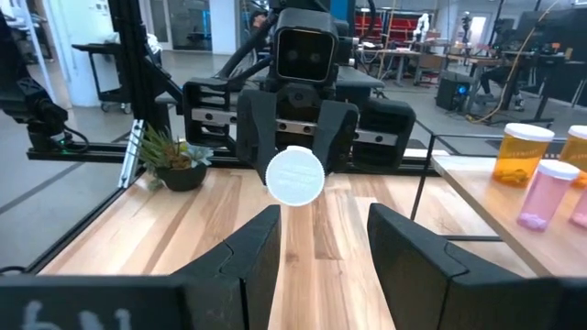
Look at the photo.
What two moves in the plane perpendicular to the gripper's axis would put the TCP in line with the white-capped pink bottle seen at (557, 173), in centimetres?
Right: 20.4 cm and down: 3.6 cm.
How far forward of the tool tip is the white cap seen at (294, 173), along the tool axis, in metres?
Approximately 0.027 m.
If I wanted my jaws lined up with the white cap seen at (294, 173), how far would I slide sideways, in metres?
Left: 0.012 m.
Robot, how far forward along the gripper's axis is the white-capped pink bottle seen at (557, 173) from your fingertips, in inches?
Approximately 5.2 in.
